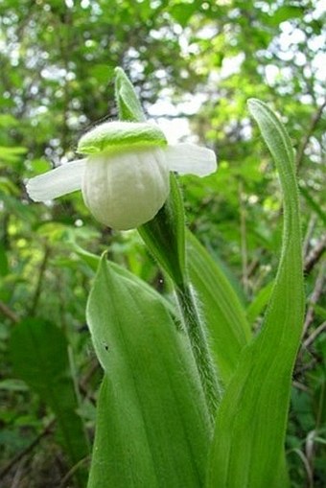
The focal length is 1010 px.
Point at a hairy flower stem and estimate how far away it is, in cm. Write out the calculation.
Position in the image: (199, 347)
Endpoints: (183, 285), (213, 424)
Size in the image = √((213 - 183)² + (424 - 285)²) = 142 px
Real size ≈ 5.3 cm
Distance = focal length · real size / size in the image = 1010 · 5.3 / 142 = 37.7 cm
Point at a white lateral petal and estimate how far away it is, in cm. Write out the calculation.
Position in the image: (57, 181)
Endpoints: (29, 195), (84, 168)
Size in the image = √((84 - 29)² + (195 - 168)²) = 61 px
Real size ≈ 2.2 cm
Distance = focal length · real size / size in the image = 1010 · 2.2 / 61 = 36.4 cm
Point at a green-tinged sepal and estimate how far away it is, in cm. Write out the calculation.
Position in the image: (120, 137)
Endpoints: (79, 142), (163, 133)
Size in the image = √((163 - 79)² + (142 - 133)²) = 84 px
Real size ≈ 2.9 cm
Distance = focal length · real size / size in the image = 1010 · 2.9 / 84 = 34.9 cm
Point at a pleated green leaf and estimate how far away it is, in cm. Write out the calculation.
Position in the image: (145, 390)
Endpoints: (103, 258), (162, 486)
Size in the image = √((162 - 103)² + (486 - 258)²) = 236 px
Real size ≈ 9.0 cm
Distance = focal length · real size / size in the image = 1010 · 9.0 / 236 = 38.5 cm
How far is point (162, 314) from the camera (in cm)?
41.1
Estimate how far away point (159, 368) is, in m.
0.39
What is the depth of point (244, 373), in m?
0.35
